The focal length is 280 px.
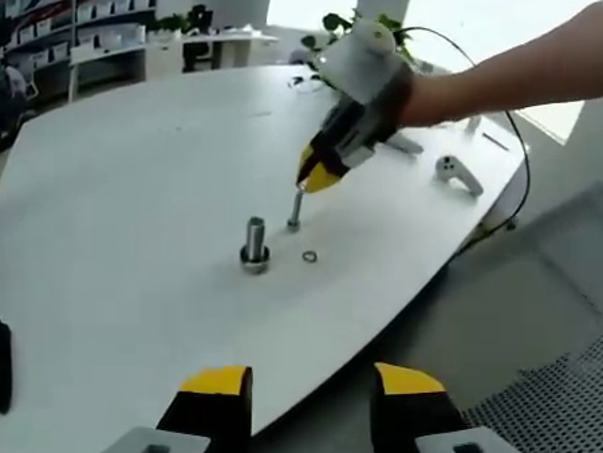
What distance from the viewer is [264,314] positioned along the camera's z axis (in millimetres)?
293

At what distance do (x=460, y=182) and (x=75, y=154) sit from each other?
926mm

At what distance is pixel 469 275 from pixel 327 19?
38.55 inches

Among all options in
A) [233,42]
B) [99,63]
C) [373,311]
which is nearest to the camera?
[373,311]

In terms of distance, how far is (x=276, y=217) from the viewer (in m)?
0.413

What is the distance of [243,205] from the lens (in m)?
0.422

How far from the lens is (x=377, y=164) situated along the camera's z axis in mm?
600

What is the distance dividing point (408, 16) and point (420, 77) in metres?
2.868

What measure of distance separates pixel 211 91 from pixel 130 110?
0.923ft

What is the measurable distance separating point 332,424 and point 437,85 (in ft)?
1.136

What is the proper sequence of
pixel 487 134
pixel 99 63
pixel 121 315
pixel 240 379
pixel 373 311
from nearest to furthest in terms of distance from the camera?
pixel 240 379, pixel 121 315, pixel 373 311, pixel 487 134, pixel 99 63

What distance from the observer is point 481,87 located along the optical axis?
0.217m

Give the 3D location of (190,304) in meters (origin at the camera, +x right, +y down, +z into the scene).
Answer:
(-0.121, 0.084, 0.285)

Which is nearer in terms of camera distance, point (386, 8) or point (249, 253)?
point (249, 253)

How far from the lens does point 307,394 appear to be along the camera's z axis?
23.3 cm

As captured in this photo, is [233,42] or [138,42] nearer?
[138,42]

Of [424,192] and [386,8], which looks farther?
[386,8]

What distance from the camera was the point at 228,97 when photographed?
0.819 meters

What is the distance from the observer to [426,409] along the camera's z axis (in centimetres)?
6.9

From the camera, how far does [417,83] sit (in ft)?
0.811

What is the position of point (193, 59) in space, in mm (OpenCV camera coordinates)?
(-1595, -2482, 3461)

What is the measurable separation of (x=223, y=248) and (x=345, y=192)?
0.789 feet

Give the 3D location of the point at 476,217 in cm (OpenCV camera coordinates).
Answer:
(36.7, -2.3, 51.8)
